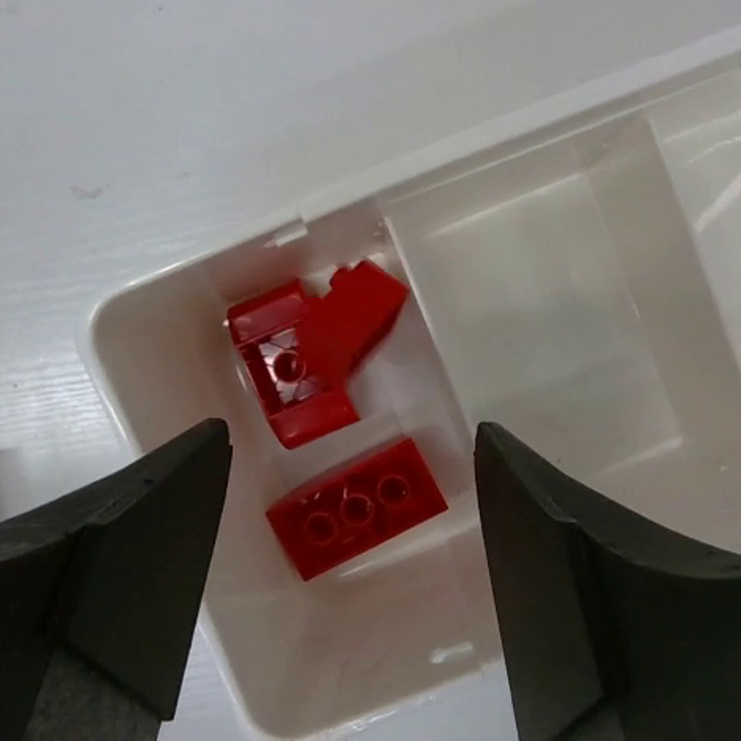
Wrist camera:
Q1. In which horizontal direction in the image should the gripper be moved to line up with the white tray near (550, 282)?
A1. right

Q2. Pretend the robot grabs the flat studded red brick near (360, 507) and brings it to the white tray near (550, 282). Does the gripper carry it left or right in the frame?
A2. right

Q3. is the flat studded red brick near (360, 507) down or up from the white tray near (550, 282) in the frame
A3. down

